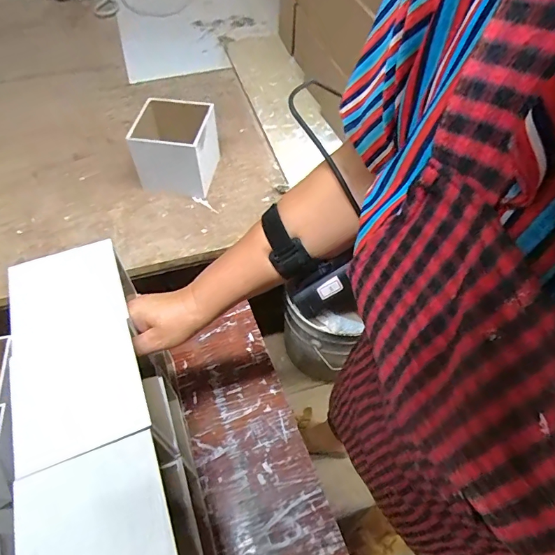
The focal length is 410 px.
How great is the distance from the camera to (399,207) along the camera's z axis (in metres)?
0.22

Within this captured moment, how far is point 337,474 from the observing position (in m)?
1.07

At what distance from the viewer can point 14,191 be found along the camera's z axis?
70.3 cm

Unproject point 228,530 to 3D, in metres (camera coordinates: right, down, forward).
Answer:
(-0.071, 0.364, 0.576)

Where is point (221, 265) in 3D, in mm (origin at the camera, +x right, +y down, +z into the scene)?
(-57, -12, 409)

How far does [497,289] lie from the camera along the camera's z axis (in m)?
0.17

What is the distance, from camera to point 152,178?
26.92 inches

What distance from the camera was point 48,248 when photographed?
632 mm

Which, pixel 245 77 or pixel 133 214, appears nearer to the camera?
pixel 133 214

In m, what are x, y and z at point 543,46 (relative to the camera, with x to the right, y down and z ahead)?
(0.094, -0.082, 0.147)

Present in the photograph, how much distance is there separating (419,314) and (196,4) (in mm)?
1215

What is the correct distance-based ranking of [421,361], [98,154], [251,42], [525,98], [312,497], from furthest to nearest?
[251,42] > [98,154] > [312,497] > [421,361] > [525,98]

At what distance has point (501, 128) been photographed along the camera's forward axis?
161 millimetres

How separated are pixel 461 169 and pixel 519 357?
0.08 m

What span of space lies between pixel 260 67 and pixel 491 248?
891 millimetres

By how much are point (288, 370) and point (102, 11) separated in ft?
3.71

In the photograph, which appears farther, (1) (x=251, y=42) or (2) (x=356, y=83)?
(1) (x=251, y=42)

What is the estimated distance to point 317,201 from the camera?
37.3 cm

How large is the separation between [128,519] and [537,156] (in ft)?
1.10

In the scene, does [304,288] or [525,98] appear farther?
[304,288]

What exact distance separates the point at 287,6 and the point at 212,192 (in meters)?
0.48

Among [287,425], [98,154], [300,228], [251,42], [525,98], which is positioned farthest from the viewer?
[251,42]

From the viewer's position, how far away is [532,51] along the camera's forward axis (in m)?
0.15
